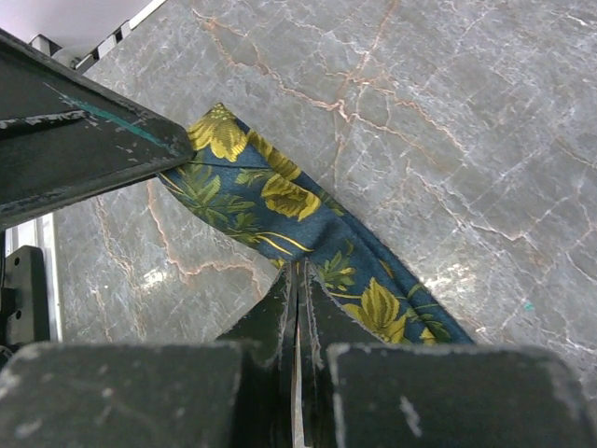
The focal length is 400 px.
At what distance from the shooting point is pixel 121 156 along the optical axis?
13.0 centimetres

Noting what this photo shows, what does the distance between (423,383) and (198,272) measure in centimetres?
20.1

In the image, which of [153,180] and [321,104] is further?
[153,180]

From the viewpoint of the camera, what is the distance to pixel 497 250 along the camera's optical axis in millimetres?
155

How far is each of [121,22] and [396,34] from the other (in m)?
0.27

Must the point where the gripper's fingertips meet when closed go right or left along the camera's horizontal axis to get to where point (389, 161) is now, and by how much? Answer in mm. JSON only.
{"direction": "right", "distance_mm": 42}

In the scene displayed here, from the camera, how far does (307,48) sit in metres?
0.22

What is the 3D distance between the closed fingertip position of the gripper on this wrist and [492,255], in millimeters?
76

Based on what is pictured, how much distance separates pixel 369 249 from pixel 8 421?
0.494ft

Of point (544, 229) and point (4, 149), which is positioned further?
point (544, 229)

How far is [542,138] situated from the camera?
0.516 ft

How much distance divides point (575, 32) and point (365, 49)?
9.1 centimetres

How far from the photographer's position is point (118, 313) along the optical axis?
0.24 meters

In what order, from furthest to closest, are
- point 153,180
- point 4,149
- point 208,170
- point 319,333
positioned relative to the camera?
1. point 153,180
2. point 208,170
3. point 4,149
4. point 319,333

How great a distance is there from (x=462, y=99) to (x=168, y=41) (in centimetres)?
21.0

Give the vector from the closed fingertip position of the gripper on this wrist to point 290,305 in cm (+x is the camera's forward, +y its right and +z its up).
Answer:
(-4.9, -0.2, -0.3)

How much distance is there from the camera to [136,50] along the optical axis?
11.83 inches

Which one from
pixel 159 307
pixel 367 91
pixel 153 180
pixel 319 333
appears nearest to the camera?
pixel 319 333

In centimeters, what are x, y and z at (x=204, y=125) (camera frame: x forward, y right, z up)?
(14.7, -3.4, 3.6)

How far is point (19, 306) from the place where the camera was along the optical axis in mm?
274

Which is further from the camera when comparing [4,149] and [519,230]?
[519,230]

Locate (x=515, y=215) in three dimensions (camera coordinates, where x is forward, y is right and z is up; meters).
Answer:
(0.155, 0.084, 0.003)

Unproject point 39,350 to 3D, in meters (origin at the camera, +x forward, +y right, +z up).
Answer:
(0.035, -0.022, -0.011)

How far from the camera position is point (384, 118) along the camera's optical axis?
0.628 ft

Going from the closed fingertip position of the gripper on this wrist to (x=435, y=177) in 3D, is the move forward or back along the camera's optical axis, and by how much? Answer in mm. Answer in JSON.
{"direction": "forward", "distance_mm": 24}

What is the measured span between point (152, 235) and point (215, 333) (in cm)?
7.7

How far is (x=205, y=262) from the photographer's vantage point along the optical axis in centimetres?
22.1
